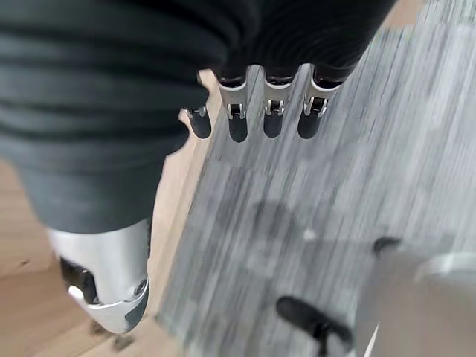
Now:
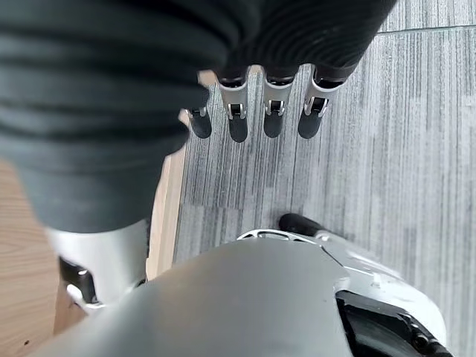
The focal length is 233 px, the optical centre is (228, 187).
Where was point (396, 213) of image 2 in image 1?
[438, 214]
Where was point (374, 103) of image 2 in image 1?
[446, 93]
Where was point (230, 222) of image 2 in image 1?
[257, 188]
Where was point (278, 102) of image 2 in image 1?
on the gripper
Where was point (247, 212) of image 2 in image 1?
[277, 181]
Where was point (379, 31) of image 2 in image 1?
[467, 19]
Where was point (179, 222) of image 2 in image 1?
[202, 177]
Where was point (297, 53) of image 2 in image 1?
on the gripper
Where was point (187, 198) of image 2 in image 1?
[215, 155]
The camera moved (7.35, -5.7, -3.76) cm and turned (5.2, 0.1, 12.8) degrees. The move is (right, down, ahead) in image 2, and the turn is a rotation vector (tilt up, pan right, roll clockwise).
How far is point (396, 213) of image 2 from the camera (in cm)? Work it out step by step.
Match in image 1: (438, 214)
Lens distortion: small
Corrected for the turn = (438, 214) rotated by (-5.2, -0.1, -12.8) degrees = (442, 188)
Shift in x = 442 - 396 = 46 px
Pixels from centre = 442 - 228 = 214 px
Depth = (focal length * move right - pixels from centre * move ahead) / shift = (233 * 7.35 - 214 * (-3.76)) / 46 = (1712.55 - (-804.64)) / 46 = 2517.19 / 46 = 54.7 cm
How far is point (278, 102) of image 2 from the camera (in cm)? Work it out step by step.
Match in image 1: it moves with the camera, so can't triangulate
Depth ≈ 15.8 cm
